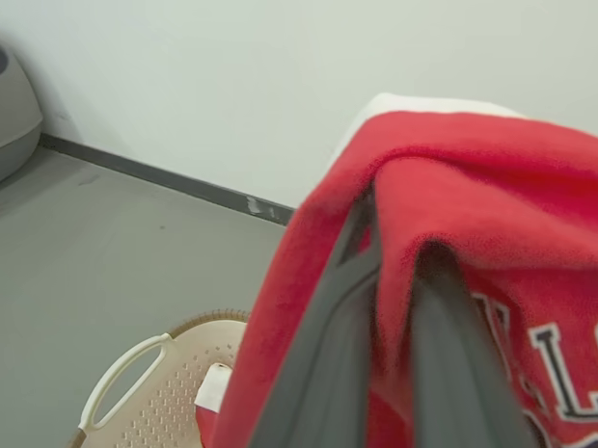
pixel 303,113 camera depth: 27.7 inches.
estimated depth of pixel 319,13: 23.1 inches.
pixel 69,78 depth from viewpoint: 38.9 inches.
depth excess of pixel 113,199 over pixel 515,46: 21.6 inches.
